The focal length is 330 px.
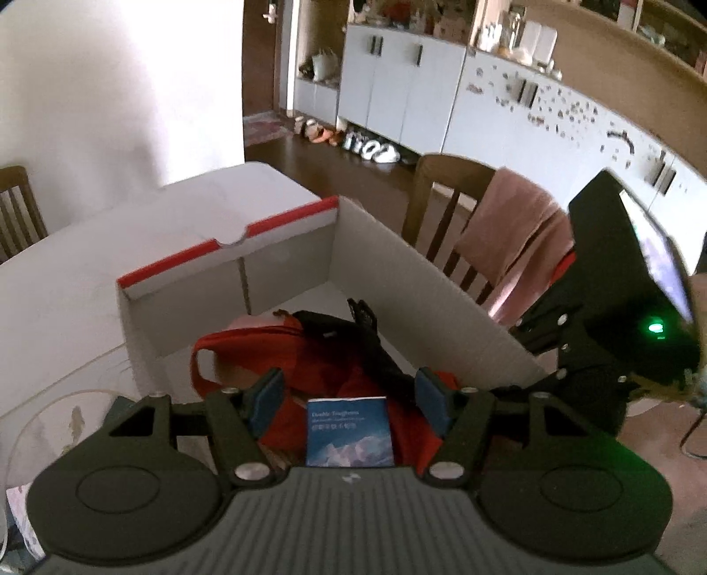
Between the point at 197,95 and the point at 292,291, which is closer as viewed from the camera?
the point at 292,291

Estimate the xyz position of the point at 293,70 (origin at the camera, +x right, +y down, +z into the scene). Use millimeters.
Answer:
(-505, -1976, 2408)

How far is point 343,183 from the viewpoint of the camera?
6.565 ft

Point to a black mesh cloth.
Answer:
(349, 336)

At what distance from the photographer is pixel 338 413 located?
0.194 metres

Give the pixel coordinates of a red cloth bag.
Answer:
(247, 349)

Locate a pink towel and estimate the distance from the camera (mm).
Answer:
(517, 234), 549 mm

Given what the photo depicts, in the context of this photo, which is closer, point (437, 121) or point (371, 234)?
point (371, 234)

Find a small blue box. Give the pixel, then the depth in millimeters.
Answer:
[349, 431], 185 millimeters

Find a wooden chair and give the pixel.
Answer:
(446,208)

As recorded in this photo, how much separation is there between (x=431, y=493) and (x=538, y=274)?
581 millimetres

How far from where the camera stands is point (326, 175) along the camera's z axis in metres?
2.048

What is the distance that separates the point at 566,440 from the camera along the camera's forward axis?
6.1cm

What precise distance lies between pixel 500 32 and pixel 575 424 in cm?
213.8

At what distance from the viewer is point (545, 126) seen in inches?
50.63

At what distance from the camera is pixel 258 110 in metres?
2.658

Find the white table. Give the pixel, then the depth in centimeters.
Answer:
(66,287), 31.0 centimeters

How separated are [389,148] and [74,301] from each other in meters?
2.226

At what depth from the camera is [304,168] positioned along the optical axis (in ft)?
6.903

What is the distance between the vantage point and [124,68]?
676mm

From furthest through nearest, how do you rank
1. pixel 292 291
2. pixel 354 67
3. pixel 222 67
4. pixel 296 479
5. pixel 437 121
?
pixel 354 67
pixel 437 121
pixel 222 67
pixel 292 291
pixel 296 479

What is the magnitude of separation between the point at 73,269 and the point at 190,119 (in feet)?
2.988

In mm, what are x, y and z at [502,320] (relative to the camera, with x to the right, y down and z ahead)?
(309, 52, 623)
